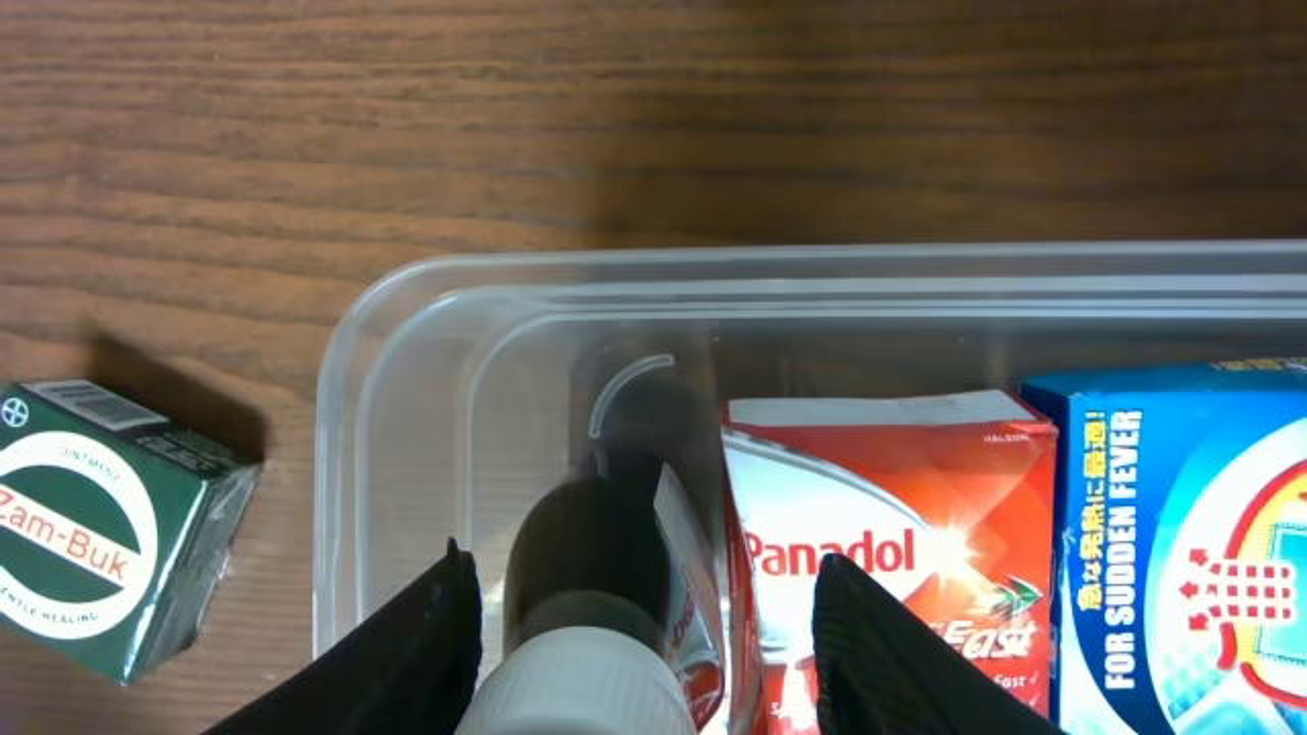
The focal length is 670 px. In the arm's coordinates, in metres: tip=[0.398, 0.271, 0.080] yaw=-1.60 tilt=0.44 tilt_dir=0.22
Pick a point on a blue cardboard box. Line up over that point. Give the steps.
Blue cardboard box: at (1181, 446)
Spot straight below the gripper: (646, 607)
Gap right in the picture ≈ 0.112 m
Gap up in the picture ≈ 0.017 m
Picture right, in the arm's axes = (cos(yaw), sin(yaw)) = (cos(-1.60), sin(-1.60)) = (-0.029, -1.000)
Picture up, in the arm's axes = (-sin(yaw), cos(yaw)) = (1.000, -0.029)
Move = gap right × picture right + gap up × picture up = 0.112 × (-0.029, -1.000) + 0.017 × (1.000, -0.029) = (0.014, -0.112) m
New position = tip + move = (0.398, 0.271) + (0.014, -0.112) = (0.412, 0.159) m
Distance to move = √(0.014² + (-0.112)²) = 0.113 m
Lined up before the move (within 0.02 m)? 0.113 ≥ 0.02, so no
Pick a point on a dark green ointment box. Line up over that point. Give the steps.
Dark green ointment box: at (125, 491)
Spot straight below the gripper: (646, 607)
Gap right in the picture ≈ -0.147 m
Gap up in the picture ≈ -0.001 m
Picture right, in the arm's axes = (cos(yaw), sin(yaw)) = (cos(-1.60), sin(-1.60)) = (-0.029, -1.000)
Picture up, in the arm's axes = (-sin(yaw), cos(yaw)) = (1.000, -0.029)
Move = gap right × picture right + gap up × picture up = -0.147 × (-0.029, -1.000) + (-0.001) × (1.000, -0.029) = (0.003, 0.147) m
New position = tip + move = (0.398, 0.271) + (0.003, 0.147) = (0.401, 0.418) m
Distance to move = √(0.003² + 0.147²) = 0.147 m
Lined up before the move (within 0.02 m)? 0.147 ≥ 0.02, so no
